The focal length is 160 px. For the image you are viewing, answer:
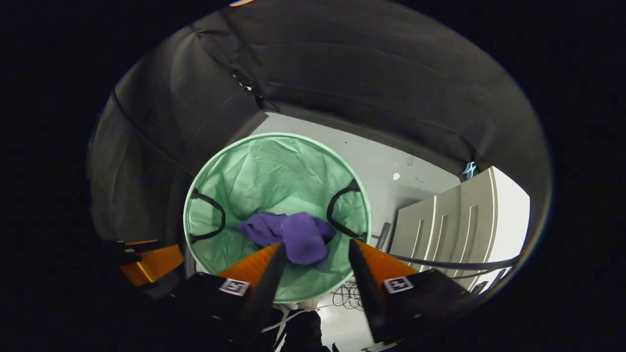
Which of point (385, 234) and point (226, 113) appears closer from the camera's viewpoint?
point (385, 234)

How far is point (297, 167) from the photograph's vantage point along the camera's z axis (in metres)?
0.441

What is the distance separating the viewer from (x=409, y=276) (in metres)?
0.063

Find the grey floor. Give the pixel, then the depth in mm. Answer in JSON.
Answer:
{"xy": [386, 161], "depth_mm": 873}

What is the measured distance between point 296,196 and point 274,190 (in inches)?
4.14

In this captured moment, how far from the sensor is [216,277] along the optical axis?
6.3cm

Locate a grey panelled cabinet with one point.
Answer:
[450,225]

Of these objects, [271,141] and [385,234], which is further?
[385,234]

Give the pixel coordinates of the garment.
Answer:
[293,234]

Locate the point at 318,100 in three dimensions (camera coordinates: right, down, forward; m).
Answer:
(0.022, -0.517, 0.795)

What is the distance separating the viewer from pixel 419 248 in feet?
1.252

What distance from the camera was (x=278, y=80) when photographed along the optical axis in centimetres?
71.4

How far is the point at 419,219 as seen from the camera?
18.09 inches

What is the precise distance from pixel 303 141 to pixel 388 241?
69.5cm

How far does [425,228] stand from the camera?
39.5cm

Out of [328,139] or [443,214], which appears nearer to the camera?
[443,214]

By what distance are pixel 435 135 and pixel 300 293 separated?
986 mm

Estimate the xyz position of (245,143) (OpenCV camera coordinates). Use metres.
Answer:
(-0.160, -0.096, 0.331)

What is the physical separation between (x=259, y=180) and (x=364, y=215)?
31.7cm

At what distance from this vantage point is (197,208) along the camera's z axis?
0.913 feet
